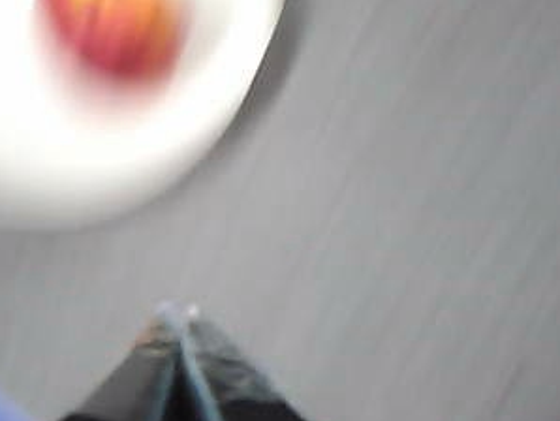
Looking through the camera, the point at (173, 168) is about 0.424 m away.
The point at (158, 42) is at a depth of 0.413 m.
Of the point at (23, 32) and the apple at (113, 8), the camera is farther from the point at (23, 32).
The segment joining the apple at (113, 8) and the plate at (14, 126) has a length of 0.092 m.
